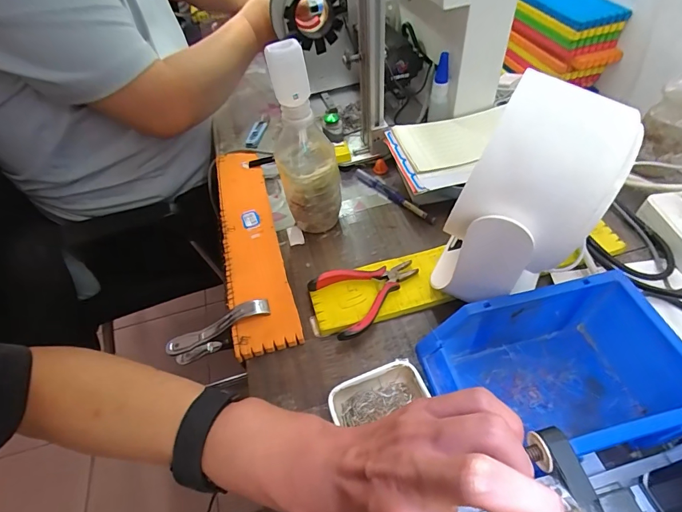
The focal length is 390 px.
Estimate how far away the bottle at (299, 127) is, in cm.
44.3
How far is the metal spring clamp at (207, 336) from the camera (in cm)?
42.4
